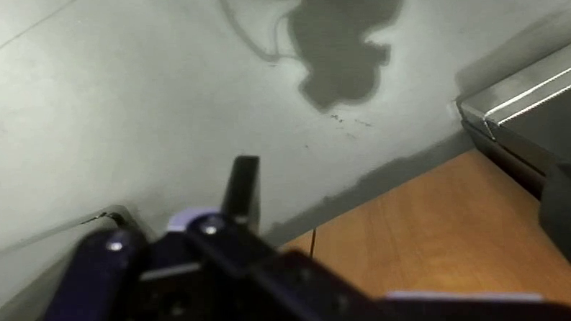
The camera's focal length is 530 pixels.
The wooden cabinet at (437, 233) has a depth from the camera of 0.770 metres.
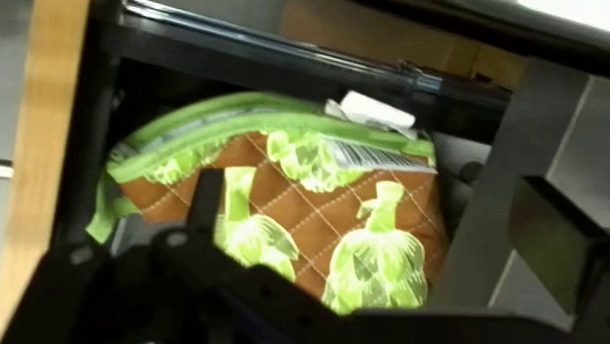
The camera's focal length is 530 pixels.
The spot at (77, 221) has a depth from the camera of 0.245 metres.
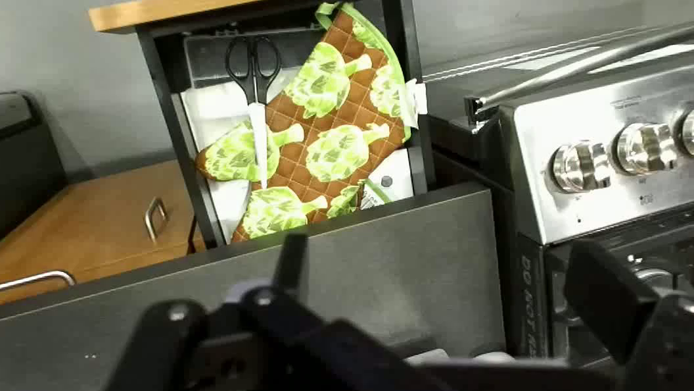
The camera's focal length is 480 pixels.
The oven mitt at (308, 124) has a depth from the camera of 0.520 metres.
